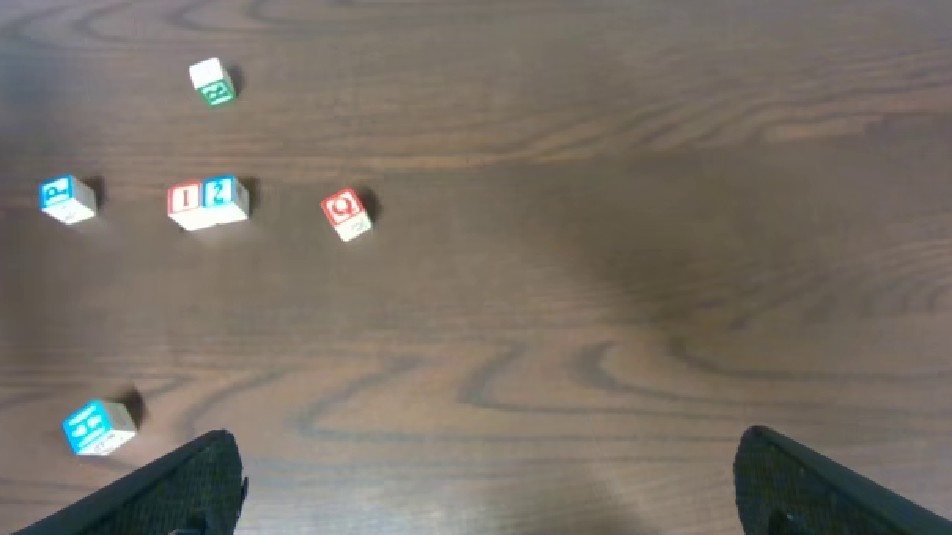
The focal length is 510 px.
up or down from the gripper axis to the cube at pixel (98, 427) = down
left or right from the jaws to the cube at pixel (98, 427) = left
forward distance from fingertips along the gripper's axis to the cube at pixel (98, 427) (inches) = 9
